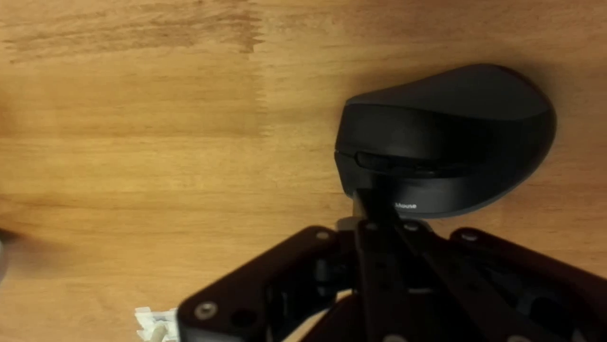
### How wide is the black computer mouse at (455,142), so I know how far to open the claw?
6.5 cm

